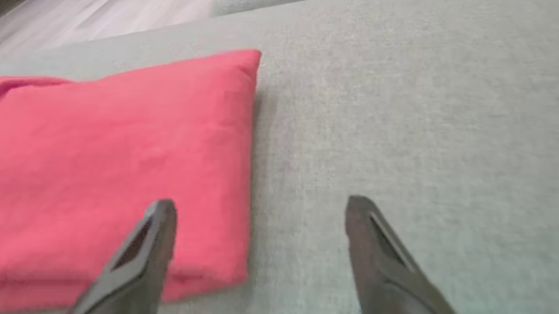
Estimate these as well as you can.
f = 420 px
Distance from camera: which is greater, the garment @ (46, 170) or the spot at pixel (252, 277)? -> garment @ (46, 170)
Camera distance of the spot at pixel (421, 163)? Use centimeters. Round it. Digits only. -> 18
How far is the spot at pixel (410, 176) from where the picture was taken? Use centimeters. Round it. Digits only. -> 17
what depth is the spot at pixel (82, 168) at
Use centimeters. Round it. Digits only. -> 18
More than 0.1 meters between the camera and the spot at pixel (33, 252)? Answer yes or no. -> yes
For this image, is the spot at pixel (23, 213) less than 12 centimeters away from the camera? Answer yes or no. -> no
